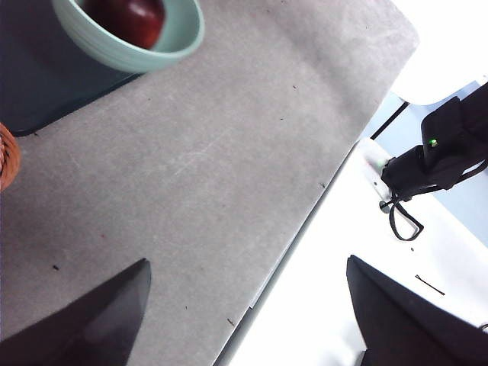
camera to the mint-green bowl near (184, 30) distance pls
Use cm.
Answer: 35.5 centimeters
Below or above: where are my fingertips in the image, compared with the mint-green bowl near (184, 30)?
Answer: Below
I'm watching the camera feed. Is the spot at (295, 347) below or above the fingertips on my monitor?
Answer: Below
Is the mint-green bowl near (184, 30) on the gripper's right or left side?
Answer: Left
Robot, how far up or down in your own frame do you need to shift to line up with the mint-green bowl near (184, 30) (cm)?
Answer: Up 9.3 centimeters
